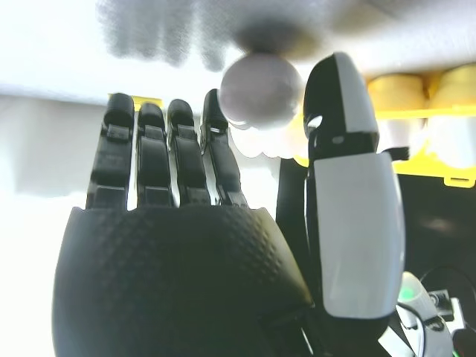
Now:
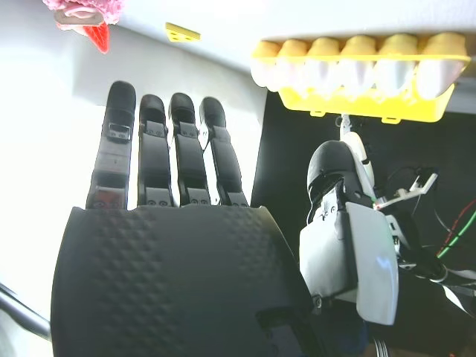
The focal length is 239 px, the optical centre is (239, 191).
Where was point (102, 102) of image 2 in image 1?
[58, 192]
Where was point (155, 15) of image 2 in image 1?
[94, 88]
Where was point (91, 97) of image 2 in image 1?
[42, 189]
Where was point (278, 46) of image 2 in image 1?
hidden
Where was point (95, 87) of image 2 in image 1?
[47, 177]
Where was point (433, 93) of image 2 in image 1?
out of view
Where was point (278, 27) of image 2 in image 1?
hidden
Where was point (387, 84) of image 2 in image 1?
[454, 154]
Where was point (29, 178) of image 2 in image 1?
out of view
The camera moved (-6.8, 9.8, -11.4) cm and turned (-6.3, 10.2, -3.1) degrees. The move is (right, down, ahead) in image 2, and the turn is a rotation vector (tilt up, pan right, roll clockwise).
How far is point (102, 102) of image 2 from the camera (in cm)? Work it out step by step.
Same point in image 1: (58, 192)
Lens distortion: too large to triangulate
Depth ≈ 36.5 cm
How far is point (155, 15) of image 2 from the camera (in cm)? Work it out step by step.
Same point in image 1: (94, 88)
Lens distortion: too large to triangulate
Depth ≈ 30.7 cm
